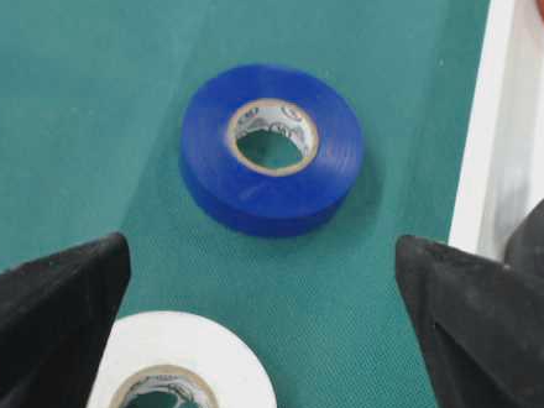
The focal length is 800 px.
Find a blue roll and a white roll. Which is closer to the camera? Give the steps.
Blue roll: at (254, 198), depth ~ 30.5 cm
White roll: at (176, 352), depth ~ 27.4 cm
Depths: 27.4 < 30.5
Closer to the camera: white roll
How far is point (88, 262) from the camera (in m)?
0.130
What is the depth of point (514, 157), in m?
0.354
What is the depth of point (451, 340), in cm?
13.1
